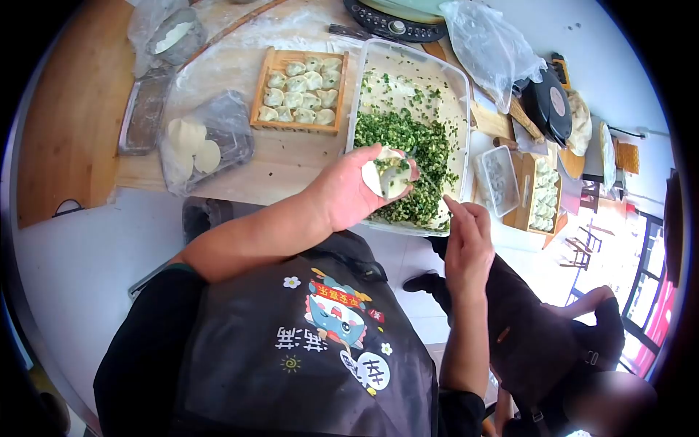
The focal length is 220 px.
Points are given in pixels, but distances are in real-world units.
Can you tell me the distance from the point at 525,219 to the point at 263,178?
2.122 feet

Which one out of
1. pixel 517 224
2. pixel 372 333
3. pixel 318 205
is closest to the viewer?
pixel 372 333

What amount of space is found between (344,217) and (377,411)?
20.9 cm

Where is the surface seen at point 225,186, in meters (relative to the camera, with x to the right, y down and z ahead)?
(-0.256, -0.095, 0.449)

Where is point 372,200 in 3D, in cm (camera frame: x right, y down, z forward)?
(4.5, -4.0, 30.5)

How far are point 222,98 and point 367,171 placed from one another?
0.364 metres

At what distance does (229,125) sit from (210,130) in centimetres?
5.9

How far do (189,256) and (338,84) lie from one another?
1.381 ft

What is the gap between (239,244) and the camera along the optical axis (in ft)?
0.824

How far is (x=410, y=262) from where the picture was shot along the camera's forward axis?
1.358 meters

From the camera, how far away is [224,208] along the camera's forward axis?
3.298 feet

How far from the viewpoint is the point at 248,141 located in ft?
1.408

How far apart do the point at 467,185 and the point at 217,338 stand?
572 millimetres

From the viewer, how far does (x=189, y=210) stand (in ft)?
3.091

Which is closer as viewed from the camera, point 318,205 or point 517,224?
point 318,205

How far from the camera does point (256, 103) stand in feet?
1.237

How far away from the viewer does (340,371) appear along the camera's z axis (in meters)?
0.146

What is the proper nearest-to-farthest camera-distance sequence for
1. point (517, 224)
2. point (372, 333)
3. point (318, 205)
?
point (372, 333)
point (318, 205)
point (517, 224)

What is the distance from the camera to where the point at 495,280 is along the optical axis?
0.693 metres

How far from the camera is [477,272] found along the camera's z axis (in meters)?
0.252

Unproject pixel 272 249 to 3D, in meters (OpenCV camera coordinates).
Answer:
(-0.081, 0.025, 0.257)
